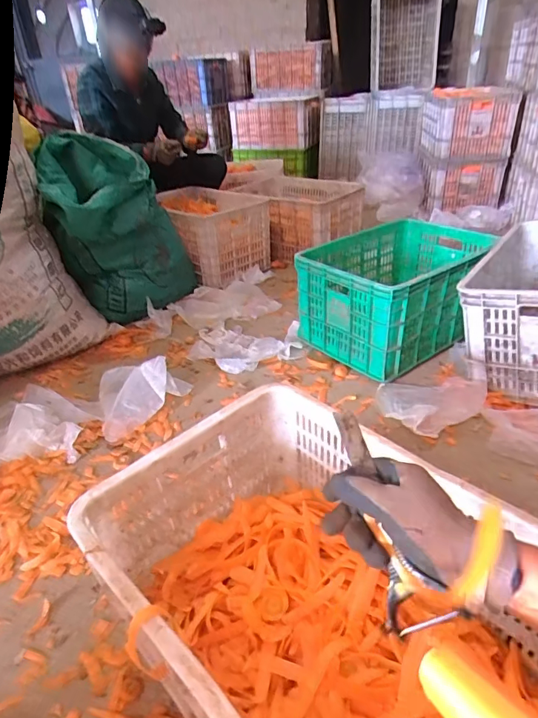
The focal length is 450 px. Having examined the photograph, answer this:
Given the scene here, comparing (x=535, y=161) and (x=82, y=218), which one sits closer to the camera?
(x=82, y=218)

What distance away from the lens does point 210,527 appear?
702 millimetres

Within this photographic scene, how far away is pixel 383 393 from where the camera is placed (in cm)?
110.5

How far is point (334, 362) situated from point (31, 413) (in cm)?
74.6

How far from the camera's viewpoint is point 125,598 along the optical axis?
17.41 inches

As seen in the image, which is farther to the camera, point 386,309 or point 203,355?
point 203,355

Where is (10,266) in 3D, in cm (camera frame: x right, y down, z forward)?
(-66.8, -23.9, 117.3)

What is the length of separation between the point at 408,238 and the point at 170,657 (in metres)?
1.323

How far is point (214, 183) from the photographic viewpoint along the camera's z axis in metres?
2.091

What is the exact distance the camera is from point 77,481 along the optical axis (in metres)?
0.933

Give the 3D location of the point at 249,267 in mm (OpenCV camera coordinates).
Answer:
(-75, -361, 1783)

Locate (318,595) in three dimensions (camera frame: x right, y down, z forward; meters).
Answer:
(0.064, 0.308, 0.592)

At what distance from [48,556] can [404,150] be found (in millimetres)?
2627

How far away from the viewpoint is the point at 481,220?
6.943 ft

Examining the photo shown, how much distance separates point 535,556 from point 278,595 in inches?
14.91

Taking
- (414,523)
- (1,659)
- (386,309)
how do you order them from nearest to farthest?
(414,523), (1,659), (386,309)

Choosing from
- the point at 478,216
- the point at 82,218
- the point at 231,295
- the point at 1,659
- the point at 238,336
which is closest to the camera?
the point at 1,659

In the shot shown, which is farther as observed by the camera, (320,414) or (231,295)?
(231,295)

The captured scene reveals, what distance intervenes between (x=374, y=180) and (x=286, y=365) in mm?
1893

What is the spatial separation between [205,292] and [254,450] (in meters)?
0.985

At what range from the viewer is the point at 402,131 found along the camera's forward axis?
259.0 cm

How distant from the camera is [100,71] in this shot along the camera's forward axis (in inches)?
69.93

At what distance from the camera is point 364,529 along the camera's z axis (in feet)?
1.223
